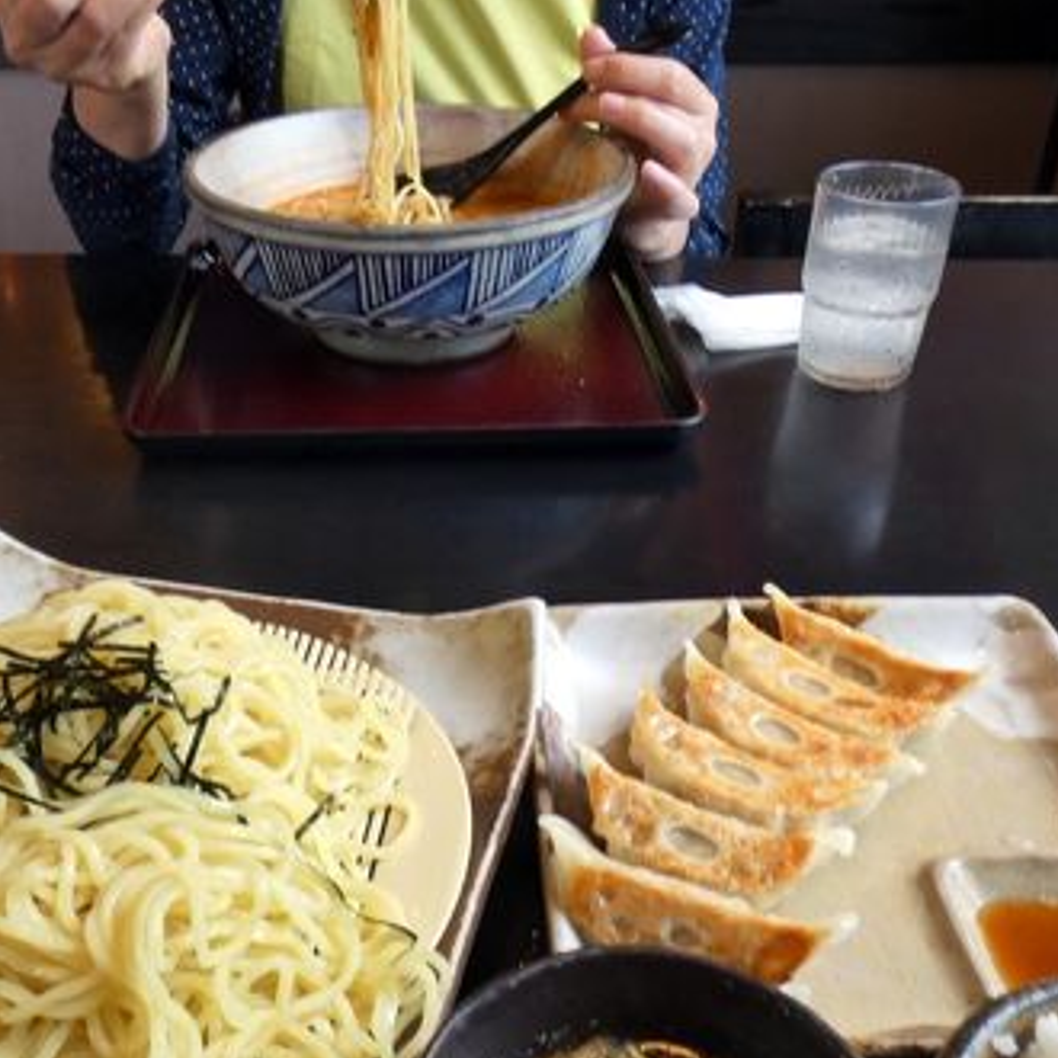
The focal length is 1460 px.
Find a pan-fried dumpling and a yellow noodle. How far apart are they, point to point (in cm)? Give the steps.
Pan-fried dumpling: at (674, 912), depth ≈ 36.3 cm
Yellow noodle: at (107, 902), depth ≈ 36.4 cm
Offset in the image plane ≈ 14.1 cm
Depth offset = 36.4 - 36.3 = 0.1 cm
Total distance = sqrt(offset in the image plane^2 + depth offset^2) = sqrt(14.1^2 + 0.1^2) = 14.1 cm
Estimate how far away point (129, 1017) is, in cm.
35.4
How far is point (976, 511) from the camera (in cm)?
53.9
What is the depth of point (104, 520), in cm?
53.5
